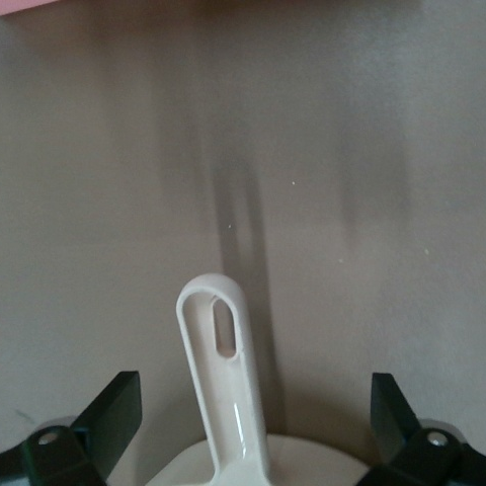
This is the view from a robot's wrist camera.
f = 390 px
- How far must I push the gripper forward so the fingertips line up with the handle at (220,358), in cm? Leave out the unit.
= 2.1
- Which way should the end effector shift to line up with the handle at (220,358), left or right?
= left
